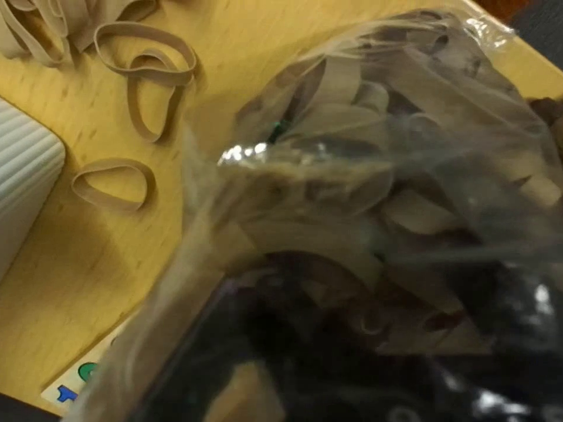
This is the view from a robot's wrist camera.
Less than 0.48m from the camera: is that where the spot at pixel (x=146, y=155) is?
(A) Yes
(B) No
(A) Yes
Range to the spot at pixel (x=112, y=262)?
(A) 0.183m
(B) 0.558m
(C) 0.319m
(C) 0.319m
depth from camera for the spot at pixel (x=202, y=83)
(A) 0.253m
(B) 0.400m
(A) 0.253m
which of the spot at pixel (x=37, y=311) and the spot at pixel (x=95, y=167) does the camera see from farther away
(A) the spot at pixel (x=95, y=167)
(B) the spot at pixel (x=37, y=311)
(B) the spot at pixel (x=37, y=311)
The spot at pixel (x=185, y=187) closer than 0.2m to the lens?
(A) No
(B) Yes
(A) No
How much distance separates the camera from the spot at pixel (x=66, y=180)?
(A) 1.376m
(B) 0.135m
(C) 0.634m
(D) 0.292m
(D) 0.292m
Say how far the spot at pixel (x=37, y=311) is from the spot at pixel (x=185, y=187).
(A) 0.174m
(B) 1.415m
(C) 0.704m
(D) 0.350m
(A) 0.174m
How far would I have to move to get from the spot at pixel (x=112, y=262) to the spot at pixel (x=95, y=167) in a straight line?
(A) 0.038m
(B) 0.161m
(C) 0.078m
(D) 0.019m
(C) 0.078m
